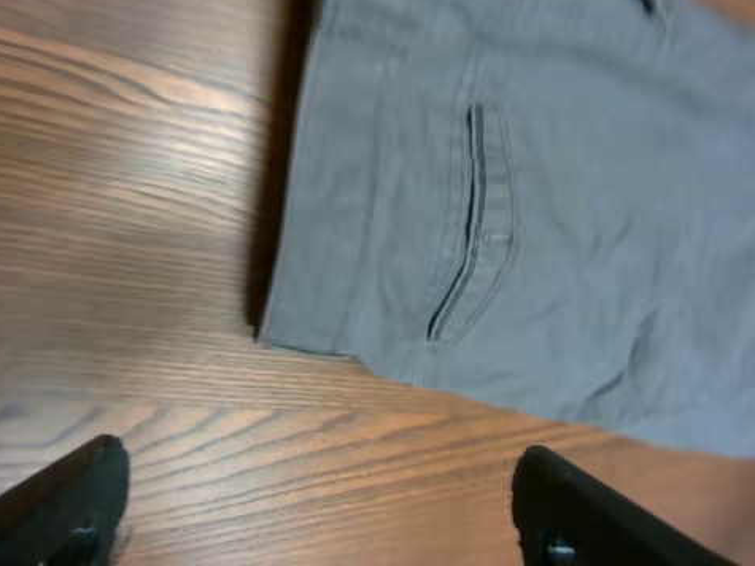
**Question:** If the gripper moved a little to the right in this view, would it get closer to the slit back pocket near (490, 194)?
**Answer:** yes

**Question:** Pushing the grey cloth near (557, 239) from its left side in the image, would it travel toward the middle or the edge of the photo?
**Answer:** the edge

